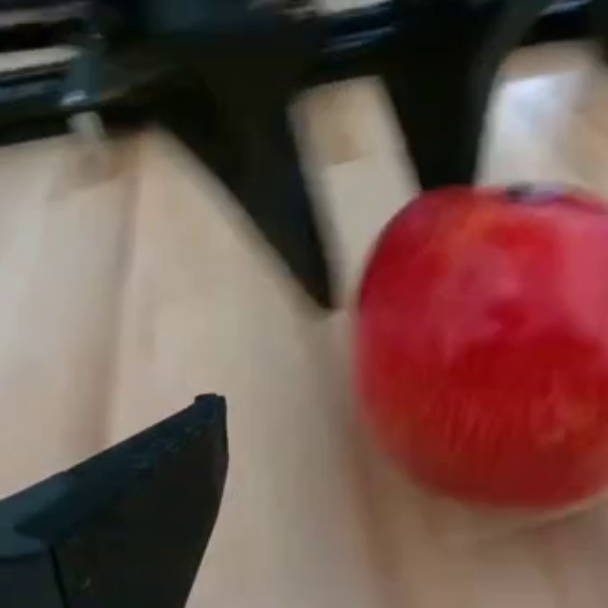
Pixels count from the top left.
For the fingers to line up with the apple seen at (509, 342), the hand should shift 1.4 cm right.
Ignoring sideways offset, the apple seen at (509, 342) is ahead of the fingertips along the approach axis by 1.2 cm.
